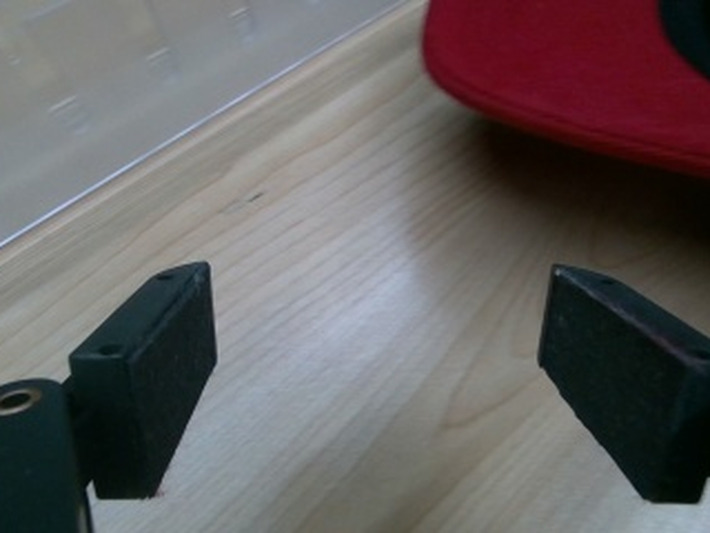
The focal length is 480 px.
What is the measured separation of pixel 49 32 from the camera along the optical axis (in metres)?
0.146

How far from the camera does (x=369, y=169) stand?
191 millimetres

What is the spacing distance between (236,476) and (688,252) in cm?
16.1

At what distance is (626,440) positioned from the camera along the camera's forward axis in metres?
0.074

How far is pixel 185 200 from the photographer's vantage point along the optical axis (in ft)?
0.608

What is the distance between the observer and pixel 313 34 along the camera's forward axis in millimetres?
225

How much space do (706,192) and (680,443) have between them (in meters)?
0.150

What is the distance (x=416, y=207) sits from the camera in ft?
0.590

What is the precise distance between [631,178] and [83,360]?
0.628ft

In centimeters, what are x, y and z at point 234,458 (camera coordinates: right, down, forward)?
(-3.4, 5.3, 13.1)

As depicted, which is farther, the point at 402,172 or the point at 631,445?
the point at 402,172

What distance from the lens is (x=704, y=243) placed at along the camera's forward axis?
0.166 metres

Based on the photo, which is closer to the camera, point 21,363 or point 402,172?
point 21,363

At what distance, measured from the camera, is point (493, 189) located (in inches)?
7.21

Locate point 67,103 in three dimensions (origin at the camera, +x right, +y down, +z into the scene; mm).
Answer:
(-101, -57, 163)

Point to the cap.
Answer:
(617, 76)

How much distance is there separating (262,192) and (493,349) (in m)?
0.103

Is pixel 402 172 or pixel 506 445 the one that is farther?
pixel 402 172
